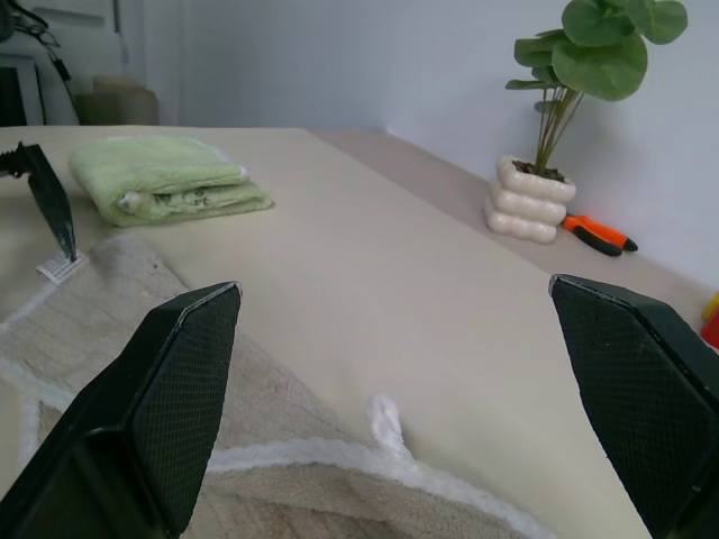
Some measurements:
Length of the straight line joining pixel column 96, row 176 and pixel column 306, row 444?
A: 30 millimeters
B: 141 millimeters
C: 65 millimeters
D: 307 millimeters
D: 307 millimeters

Depth of pixel column 205, row 227 from the viewer?
A: 422 millimeters
B: 780 millimeters
C: 228 millimeters
A: 422 millimeters

Is pixel column 306, row 444 nearer to the camera than pixel column 443, row 236, or the other way round?
A: pixel column 443, row 236
B: pixel column 306, row 444
B: pixel column 306, row 444

From where this photo was taken, how far away is pixel column 197, row 399?
A: 51 millimeters
B: 169 millimeters
C: 76 millimeters
D: 113 millimeters
C: 76 millimeters

